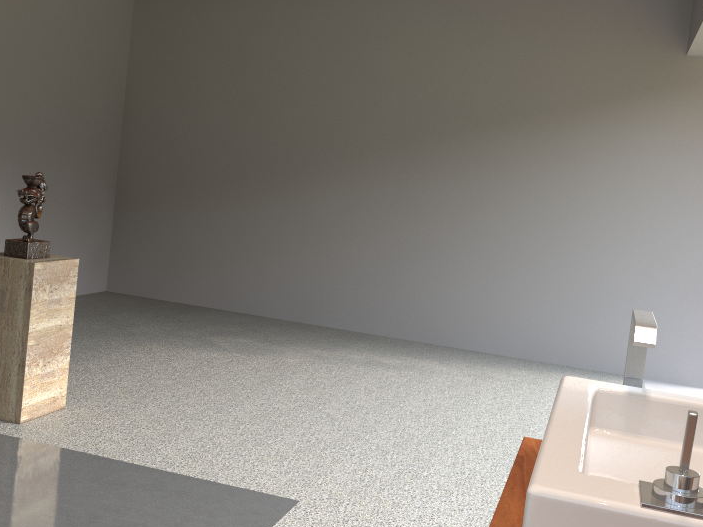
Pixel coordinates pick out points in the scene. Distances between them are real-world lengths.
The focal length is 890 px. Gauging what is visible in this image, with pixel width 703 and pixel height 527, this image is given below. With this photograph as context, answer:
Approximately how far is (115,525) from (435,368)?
132 inches

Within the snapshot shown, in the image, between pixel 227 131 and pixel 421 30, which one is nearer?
pixel 421 30

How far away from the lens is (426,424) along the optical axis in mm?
4545

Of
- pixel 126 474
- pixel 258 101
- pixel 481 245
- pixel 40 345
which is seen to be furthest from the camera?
pixel 258 101

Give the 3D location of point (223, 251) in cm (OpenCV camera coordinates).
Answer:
(-106, -10, 732)

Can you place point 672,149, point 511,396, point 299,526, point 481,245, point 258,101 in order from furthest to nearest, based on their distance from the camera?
point 258,101 → point 481,245 → point 672,149 → point 511,396 → point 299,526

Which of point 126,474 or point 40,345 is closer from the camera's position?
point 126,474

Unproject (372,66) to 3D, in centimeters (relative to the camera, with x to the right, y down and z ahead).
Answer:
(16, -154, 687)

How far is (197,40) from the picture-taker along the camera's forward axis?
23.9 feet

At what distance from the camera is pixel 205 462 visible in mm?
3598

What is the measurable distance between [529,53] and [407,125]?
1.05 meters

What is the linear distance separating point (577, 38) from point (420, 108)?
1.26 m

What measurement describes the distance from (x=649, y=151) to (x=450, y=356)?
204cm

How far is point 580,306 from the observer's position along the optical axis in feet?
21.5

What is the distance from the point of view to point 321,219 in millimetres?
7061

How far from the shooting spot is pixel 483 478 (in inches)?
150

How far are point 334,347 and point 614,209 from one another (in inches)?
88.7

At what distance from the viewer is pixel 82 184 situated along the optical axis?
7.08 metres

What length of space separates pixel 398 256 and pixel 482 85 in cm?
145

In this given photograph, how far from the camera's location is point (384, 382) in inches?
212

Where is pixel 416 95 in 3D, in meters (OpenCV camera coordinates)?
(0.50, -1.29, 6.79)

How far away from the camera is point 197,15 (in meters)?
7.26

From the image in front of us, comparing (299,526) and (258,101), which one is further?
(258,101)
